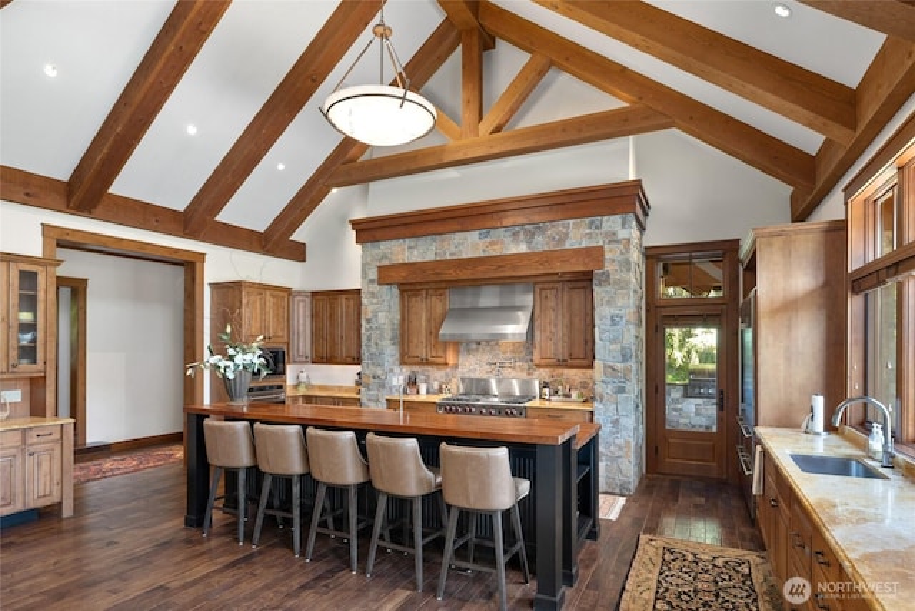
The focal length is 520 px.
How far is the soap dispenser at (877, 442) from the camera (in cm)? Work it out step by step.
Edges: (878, 422), (874, 460)
True size ≈ 21.6 cm
Size in the image = √((878 − 874)² + (460 − 422)²) = 38 px
Depth = focal length × true size / size in the image = 520 × 21.6 / 38 = 295.6 cm
